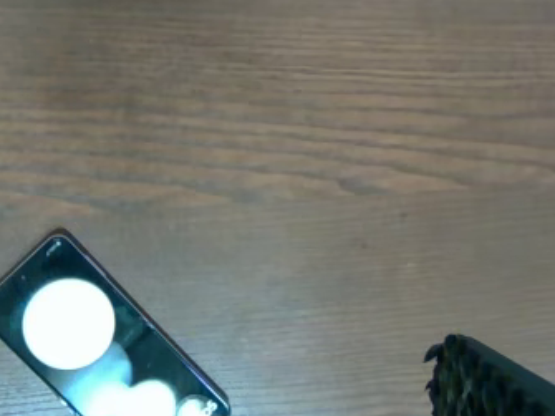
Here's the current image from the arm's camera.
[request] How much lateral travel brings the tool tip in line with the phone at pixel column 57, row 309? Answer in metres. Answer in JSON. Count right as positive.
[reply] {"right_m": -0.088}
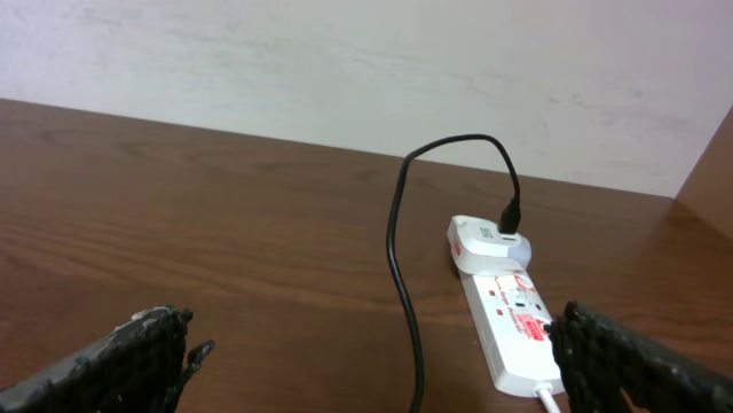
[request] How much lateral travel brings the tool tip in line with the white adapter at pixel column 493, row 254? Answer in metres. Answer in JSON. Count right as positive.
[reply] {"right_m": 0.116}
